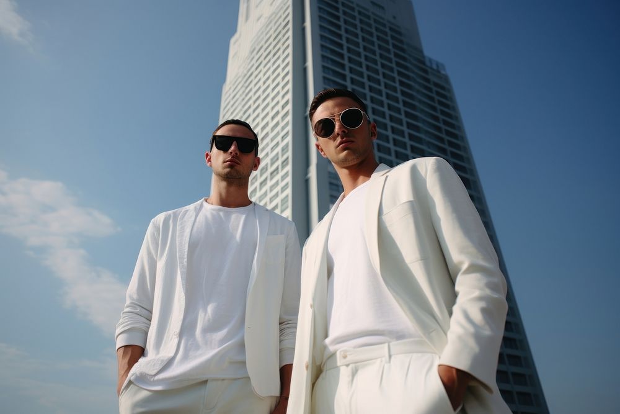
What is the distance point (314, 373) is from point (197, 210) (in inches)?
69.6

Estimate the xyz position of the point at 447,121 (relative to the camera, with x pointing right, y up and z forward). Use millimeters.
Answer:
(20066, 12445, 56562)

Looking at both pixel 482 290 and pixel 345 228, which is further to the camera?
pixel 345 228

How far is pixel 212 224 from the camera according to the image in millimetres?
3121

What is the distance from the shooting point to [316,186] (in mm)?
36250

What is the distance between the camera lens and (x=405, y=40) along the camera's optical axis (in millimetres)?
58750

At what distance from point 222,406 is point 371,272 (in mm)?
1203

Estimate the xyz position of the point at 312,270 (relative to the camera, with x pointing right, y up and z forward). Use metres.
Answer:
(0.01, -0.41, 2.50)

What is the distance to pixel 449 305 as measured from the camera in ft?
5.82

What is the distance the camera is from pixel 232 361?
96.7 inches

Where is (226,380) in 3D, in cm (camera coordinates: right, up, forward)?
(-51, -107, 239)

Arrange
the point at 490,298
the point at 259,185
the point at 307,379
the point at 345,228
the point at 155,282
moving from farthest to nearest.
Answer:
the point at 259,185, the point at 155,282, the point at 345,228, the point at 307,379, the point at 490,298

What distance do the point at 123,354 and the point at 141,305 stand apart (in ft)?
1.25

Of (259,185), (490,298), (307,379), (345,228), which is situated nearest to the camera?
(490,298)

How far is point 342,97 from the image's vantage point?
9.81ft

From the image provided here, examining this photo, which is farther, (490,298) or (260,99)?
(260,99)

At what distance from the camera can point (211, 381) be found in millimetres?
2361

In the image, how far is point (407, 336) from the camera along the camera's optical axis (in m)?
1.75

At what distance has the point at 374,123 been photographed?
10.2ft

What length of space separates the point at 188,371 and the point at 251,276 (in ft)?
2.46

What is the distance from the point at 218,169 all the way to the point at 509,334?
49.5 m

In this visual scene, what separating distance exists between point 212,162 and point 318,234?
1.33m

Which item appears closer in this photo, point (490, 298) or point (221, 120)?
point (490, 298)
